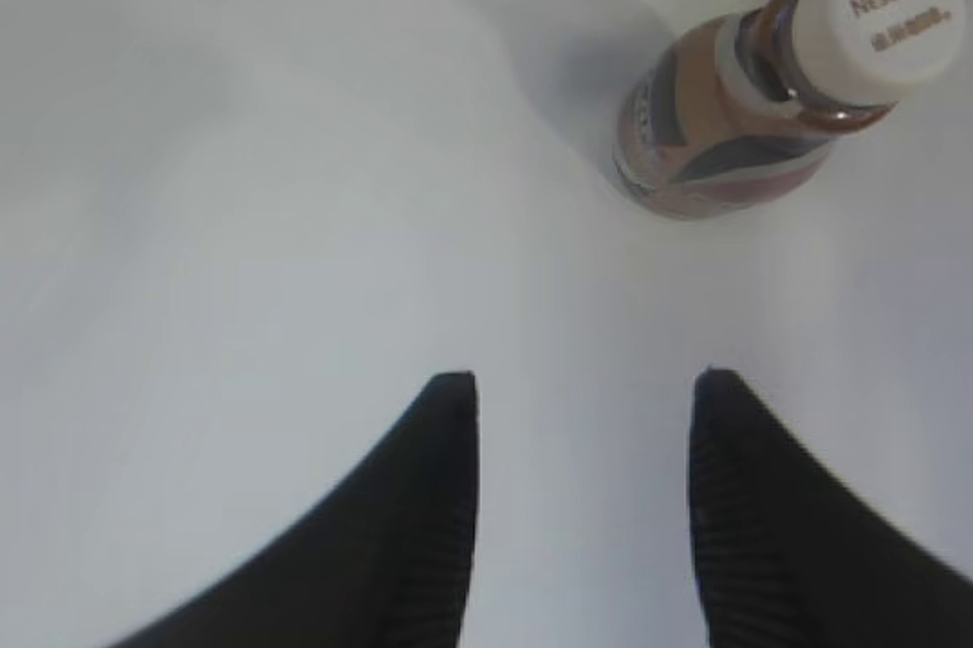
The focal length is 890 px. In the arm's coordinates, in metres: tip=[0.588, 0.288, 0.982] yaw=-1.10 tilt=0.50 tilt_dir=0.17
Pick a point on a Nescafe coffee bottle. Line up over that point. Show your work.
Nescafe coffee bottle: pixel (769, 89)
Spot straight below the gripper: (486, 349)
Offset right in the picture ≈ 0.059 m
Offset up in the picture ≈ 0.069 m
Picture right, in the arm's axes = (cos(yaw), sin(yaw)) = (cos(-1.10), sin(-1.10)) = (0.454, -0.891)
Picture up, in the arm's axes = (-sin(yaw), cos(yaw)) = (0.891, 0.454)
Move = offset right × picture right + offset up × picture up = 0.059 × (0.454, -0.891) + 0.069 × (0.891, 0.454) = (0.088, -0.021) m
Target = tip + move = (0.588, 0.288) + (0.088, -0.021) = (0.676, 0.267) m
Length of the move = √(0.088² + (-0.021)²) = 0.090 m
Lined up before moving (within 0.02 m)? 0.090 ≥ 0.02, so no
